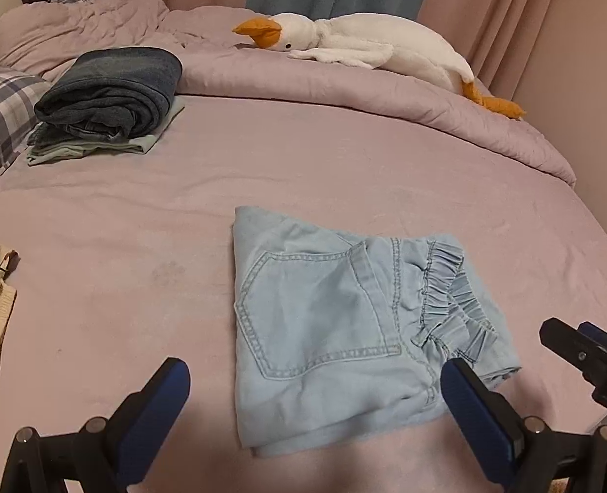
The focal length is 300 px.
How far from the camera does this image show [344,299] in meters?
0.198

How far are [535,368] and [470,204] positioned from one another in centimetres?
28.0

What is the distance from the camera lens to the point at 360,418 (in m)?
0.166

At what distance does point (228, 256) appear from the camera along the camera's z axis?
0.898 feet

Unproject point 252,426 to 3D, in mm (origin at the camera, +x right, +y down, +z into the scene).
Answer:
(-31, 105, 153)

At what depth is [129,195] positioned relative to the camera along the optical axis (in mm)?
306

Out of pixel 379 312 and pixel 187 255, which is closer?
pixel 379 312

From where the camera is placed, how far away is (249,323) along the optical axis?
0.623 feet

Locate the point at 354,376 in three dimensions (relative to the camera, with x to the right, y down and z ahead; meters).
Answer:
(0.029, 0.075, 0.162)

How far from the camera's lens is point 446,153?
1.812 ft

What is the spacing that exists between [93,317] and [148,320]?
0.053 meters

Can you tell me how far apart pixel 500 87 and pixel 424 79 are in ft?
3.504

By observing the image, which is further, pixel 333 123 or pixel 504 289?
pixel 333 123

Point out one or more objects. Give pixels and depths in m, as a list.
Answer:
- plush goose [368,47]: 0.655 m
- pink bed sheet [146,229]: 0.277 m

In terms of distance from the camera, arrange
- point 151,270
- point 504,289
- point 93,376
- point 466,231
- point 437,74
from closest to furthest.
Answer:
point 93,376 < point 151,270 < point 504,289 < point 466,231 < point 437,74

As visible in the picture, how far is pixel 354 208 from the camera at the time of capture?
1.171ft

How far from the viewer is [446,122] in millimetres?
616

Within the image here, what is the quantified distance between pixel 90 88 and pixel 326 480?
0.503 metres
